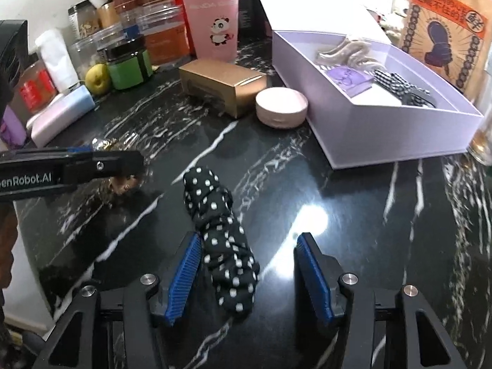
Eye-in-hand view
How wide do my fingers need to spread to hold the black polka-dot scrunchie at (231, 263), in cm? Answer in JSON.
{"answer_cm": 2.4}
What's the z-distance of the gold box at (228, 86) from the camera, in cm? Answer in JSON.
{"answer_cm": 18.3}
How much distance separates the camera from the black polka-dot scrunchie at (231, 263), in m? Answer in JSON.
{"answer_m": 0.102}
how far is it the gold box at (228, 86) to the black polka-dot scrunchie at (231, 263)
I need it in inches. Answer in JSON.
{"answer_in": 5.9}
